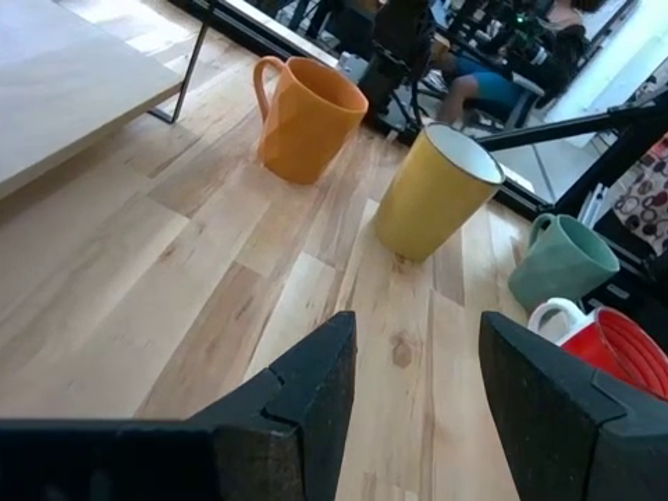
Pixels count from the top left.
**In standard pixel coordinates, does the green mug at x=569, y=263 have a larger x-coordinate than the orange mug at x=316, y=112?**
yes

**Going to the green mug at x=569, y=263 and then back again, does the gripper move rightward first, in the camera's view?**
yes

